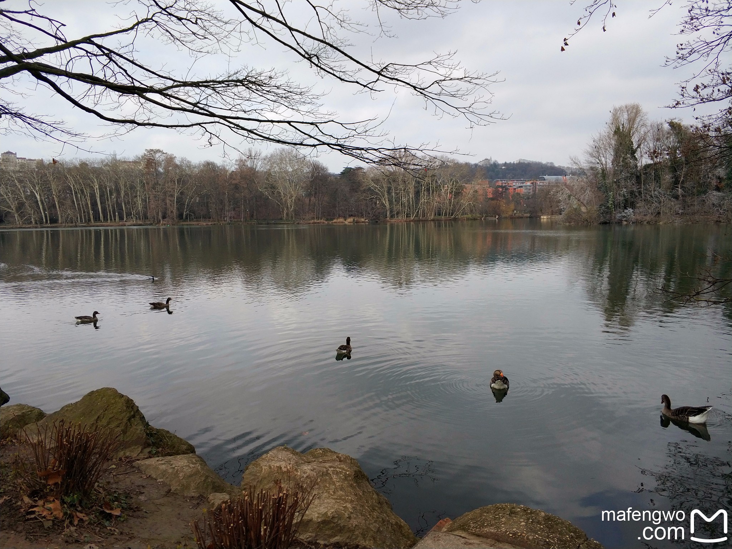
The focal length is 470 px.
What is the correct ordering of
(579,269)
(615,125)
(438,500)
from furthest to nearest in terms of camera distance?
(615,125), (579,269), (438,500)

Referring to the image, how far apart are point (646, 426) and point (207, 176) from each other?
80055 mm

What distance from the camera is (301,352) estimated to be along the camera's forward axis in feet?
37.1

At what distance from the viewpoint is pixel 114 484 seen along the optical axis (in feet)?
14.0

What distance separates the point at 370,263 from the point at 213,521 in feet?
81.0

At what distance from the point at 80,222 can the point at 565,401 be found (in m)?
87.8

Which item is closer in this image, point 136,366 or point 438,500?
point 438,500

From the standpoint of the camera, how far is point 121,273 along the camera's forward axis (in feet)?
80.0

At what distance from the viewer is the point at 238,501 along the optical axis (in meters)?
2.87

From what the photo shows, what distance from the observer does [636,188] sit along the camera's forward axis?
191ft

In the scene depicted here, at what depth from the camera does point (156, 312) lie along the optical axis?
15698mm

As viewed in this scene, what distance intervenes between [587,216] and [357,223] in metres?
35.4

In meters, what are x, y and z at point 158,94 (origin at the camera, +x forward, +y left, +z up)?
(4.80, 2.12, 1.84)

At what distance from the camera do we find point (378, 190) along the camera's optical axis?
260 feet

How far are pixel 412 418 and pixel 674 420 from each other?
4.13 meters

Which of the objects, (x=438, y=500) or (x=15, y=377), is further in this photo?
(x=15, y=377)

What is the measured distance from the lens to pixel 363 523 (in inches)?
162

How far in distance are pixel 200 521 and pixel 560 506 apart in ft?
13.2

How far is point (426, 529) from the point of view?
5078 millimetres

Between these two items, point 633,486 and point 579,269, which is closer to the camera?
point 633,486

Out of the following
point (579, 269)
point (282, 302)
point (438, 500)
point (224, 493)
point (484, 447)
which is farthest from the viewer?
point (579, 269)

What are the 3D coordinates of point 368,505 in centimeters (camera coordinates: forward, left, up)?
(439, -2, -216)

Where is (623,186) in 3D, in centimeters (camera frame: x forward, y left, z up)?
(5886, -3235, 1099)
